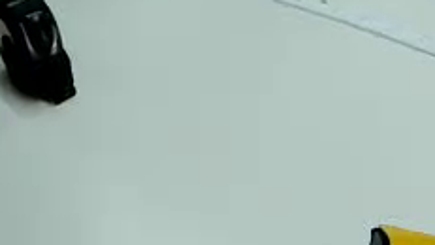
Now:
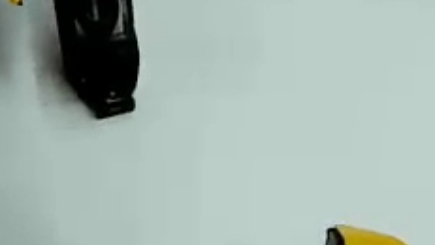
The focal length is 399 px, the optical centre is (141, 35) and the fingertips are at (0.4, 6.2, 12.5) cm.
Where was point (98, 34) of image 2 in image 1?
[45, 53]
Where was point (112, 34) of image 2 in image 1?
[51, 50]
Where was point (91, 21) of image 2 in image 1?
[41, 45]
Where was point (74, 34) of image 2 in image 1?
[28, 57]
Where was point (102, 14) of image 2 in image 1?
[48, 37]
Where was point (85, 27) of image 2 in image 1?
[37, 50]
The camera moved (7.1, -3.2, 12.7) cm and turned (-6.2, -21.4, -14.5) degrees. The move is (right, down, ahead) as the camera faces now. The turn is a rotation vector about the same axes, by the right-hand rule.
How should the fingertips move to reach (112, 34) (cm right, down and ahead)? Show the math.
Match in image 1: (51, 50)
Lens distortion: small
Without the rotation = (51, 50) rotated by (6.2, 21.4, 14.5) degrees = (205, 3)
Disparity in x = 205 - 112 = 93 px
Pixels from centre = 205 - 141 = 64 px
Depth = (focal length · move right - pixels from centre · move ahead) / disparity = (399 · 7.1 - 64 · 12.7) / 93 = (2832.9 - 812.8) / 93 = 2020.1 / 93 = 21.7 cm
Right of the camera = (x - centre x) · depth / focal length = (112 - 141) · 21.7 / 399 = -1.6 cm
Down from the camera = (y - centre y) · depth / focal length = (34 - 35) · 21.7 / 399 = -0.1 cm
Offset = (right, down, depth) - fingertips = (-1.6, -0.1, 21.7) - (0.4, 6.2, 12.5) = (-2.0, -6.3, 9.2) cm
If I closed now, would that point be between the fingertips? no
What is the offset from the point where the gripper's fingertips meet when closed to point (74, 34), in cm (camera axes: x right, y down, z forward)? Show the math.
Match in image 1: (28, 57)
Lens distortion: small
Without the rotation = (28, 57) rotated by (6.2, 21.4, 14.5) degrees = (182, 4)
Disparity in x = 182 - 74 = 108 px
Pixels from centre = 182 - 141 = 41 px
Depth = (focal length · move right - pixels from centre · move ahead) / disparity = (399 · 7.1 - 41 · 12.7) / 108 = (2832.9 - 520.7) / 108 = 2312.2 / 108 = 21.4 cm
Right of the camera = (x - centre x) · depth / focal length = (74 - 141) · 21.4 / 399 = -3.6 cm
Down from the camera = (y - centre y) · depth / focal length = (34 - 35) · 21.4 / 399 = -0.1 cm
Offset = (right, down, depth) - fingertips = (-3.6, -0.1, 21.4) - (0.4, 6.2, 12.5) = (-4.0, -6.3, 8.9) cm
If I closed now, would that point be between the fingertips? no
